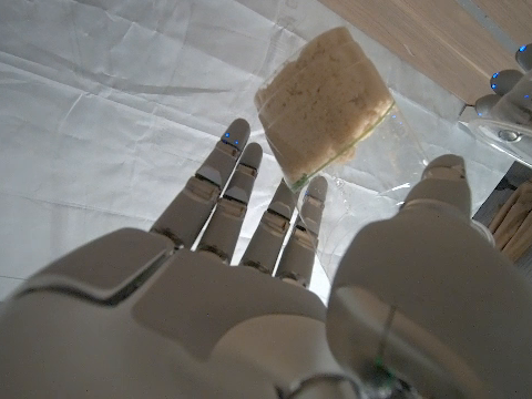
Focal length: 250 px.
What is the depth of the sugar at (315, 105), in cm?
11.0
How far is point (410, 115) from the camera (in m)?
0.694
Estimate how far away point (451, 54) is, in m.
0.485
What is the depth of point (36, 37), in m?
0.436
